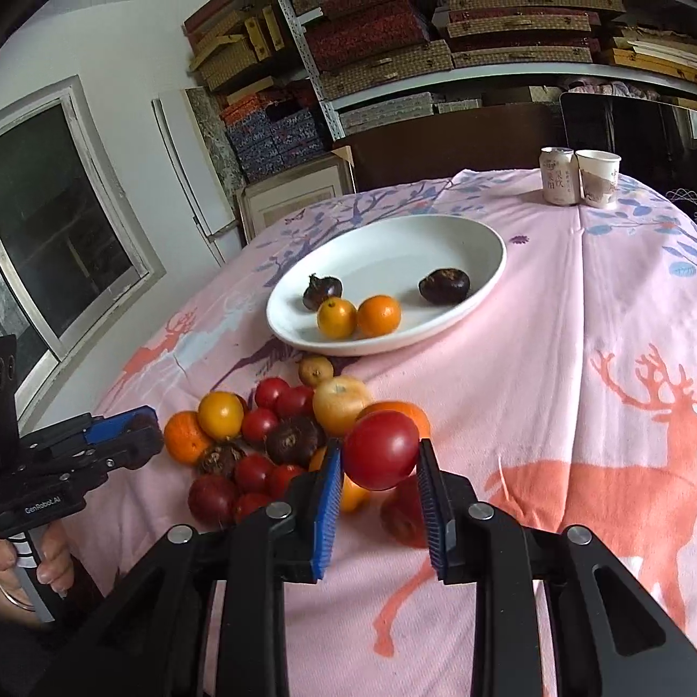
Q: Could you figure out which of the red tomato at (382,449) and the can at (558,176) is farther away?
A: The more distant is the can.
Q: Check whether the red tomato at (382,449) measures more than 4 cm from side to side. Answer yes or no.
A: No
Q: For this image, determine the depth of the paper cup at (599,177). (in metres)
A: Roughly 0.348 m.
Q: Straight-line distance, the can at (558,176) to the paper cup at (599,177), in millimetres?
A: approx 66 mm
